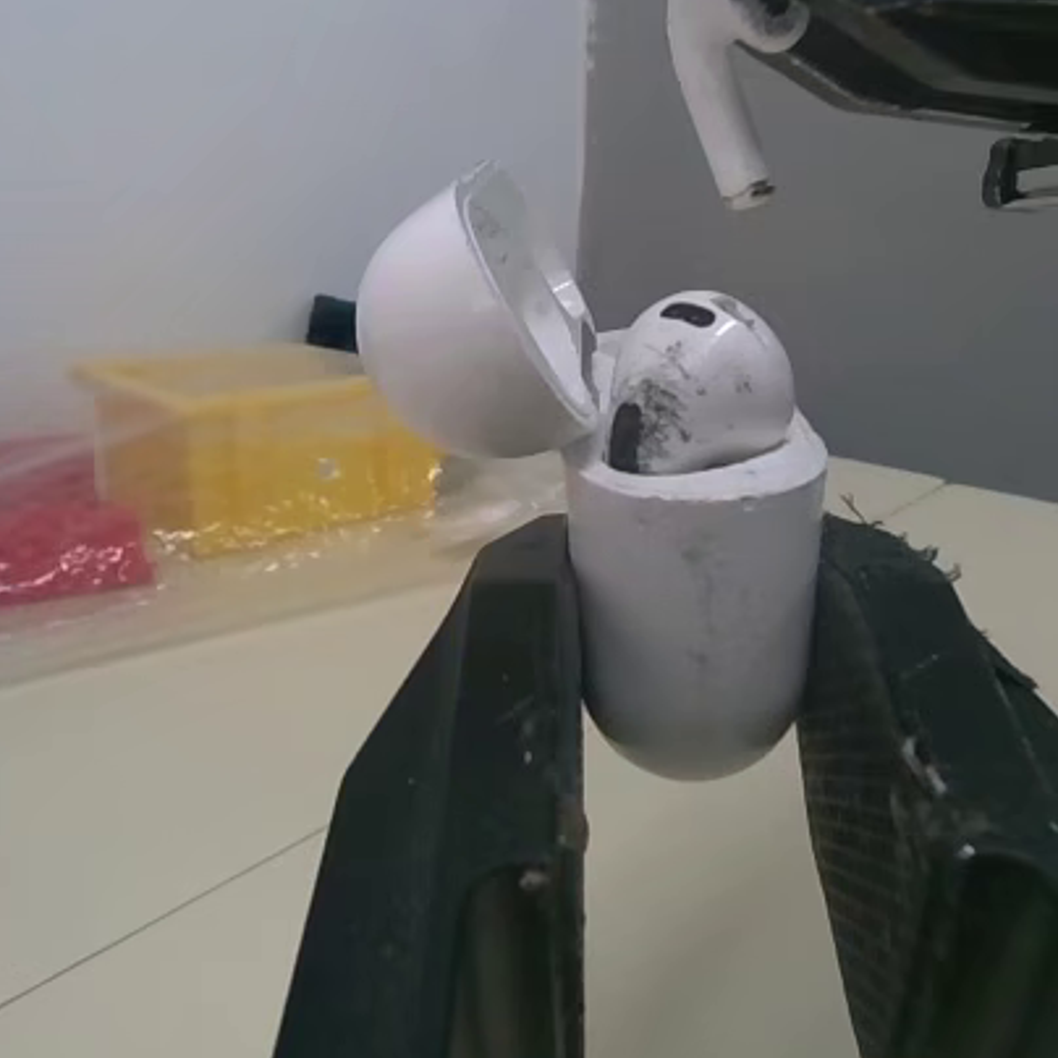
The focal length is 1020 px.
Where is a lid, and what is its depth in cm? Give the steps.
Position in the image: (477, 339)
Endpoints: (405, 221), (550, 448)
Apparent size = sqrt((550 - 405)^2 + (448 - 221)^2) = 269 px
Physical size: about 2.0 cm
Distance = focal length * physical size / apparent size = 1020 * 2.0 / 269 = 7.6 cm
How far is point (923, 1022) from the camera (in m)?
0.064
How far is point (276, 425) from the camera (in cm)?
49.5
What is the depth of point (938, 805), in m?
0.061
